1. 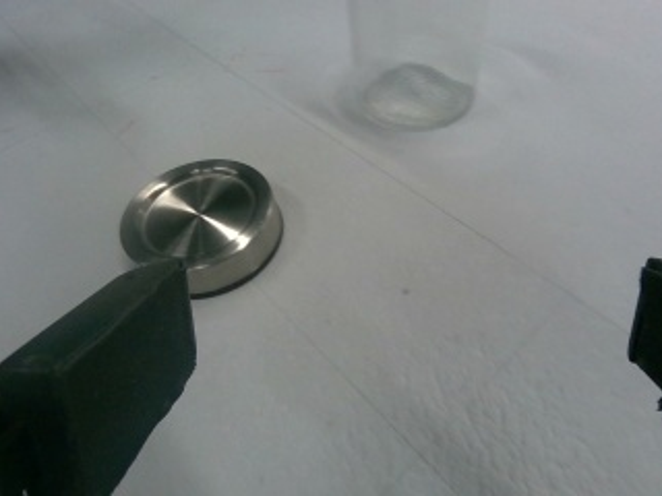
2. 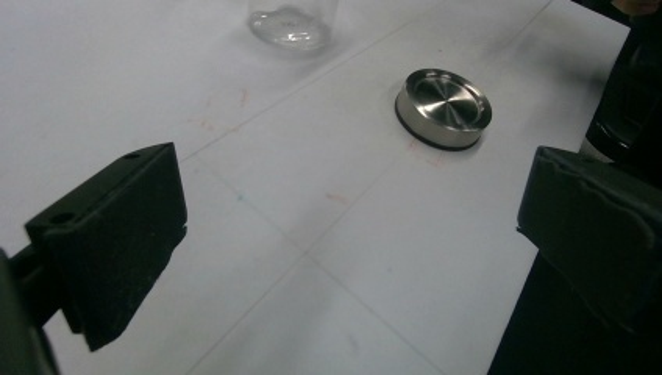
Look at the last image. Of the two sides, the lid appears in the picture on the right.
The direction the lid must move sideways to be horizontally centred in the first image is right.
